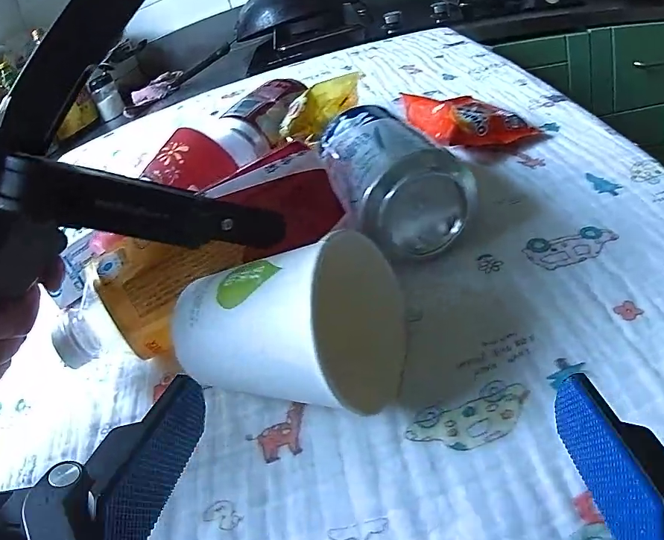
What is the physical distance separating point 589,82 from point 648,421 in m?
0.93

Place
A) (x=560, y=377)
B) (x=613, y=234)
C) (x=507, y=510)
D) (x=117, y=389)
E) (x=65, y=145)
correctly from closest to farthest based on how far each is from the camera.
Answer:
(x=507, y=510) → (x=560, y=377) → (x=613, y=234) → (x=117, y=389) → (x=65, y=145)

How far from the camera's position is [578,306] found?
0.19m

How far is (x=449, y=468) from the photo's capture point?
15.8cm

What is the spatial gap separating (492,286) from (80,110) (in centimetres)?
105.2

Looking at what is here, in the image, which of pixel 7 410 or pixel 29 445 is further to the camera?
pixel 7 410

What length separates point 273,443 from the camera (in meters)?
0.19

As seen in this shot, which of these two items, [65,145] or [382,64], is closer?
[382,64]

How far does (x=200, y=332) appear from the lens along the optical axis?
0.19 metres

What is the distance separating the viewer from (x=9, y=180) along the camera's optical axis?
0.438 ft

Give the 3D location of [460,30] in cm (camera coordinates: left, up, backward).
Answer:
(-23.6, 45.4, -75.9)

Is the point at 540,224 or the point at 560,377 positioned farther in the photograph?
the point at 540,224

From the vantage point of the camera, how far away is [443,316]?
0.22m

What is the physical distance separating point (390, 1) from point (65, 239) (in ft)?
4.09

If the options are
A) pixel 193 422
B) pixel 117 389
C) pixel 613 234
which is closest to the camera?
pixel 193 422

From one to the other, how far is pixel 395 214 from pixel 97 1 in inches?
6.56

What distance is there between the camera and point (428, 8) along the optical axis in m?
0.98

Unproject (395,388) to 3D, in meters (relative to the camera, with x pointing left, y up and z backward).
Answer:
(-0.026, -0.051, -0.190)

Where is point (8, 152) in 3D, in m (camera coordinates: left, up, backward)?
(0.121, 0.041, -0.135)

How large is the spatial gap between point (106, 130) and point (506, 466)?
100.3 cm

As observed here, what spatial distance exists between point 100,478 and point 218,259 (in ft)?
0.53

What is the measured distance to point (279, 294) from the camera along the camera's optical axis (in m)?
0.16

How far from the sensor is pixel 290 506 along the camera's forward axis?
0.538ft
